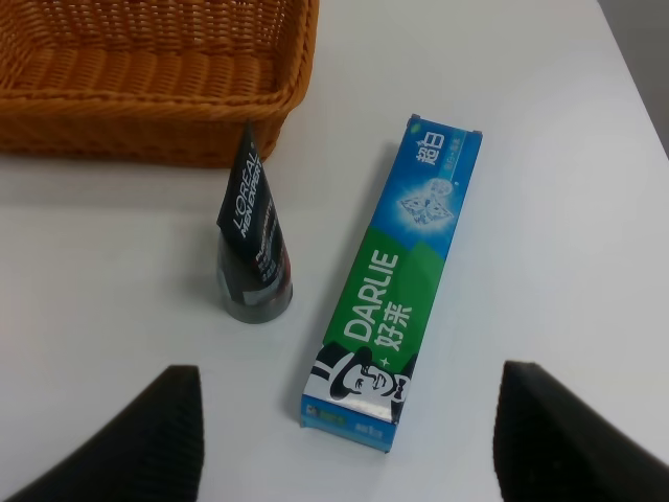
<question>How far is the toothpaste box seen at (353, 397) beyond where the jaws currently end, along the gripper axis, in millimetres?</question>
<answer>191 mm</answer>
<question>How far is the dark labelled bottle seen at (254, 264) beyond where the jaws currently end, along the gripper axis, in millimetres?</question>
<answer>234 mm</answer>
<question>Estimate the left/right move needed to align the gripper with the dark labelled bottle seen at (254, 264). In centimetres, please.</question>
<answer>Left by 4.9 cm</answer>
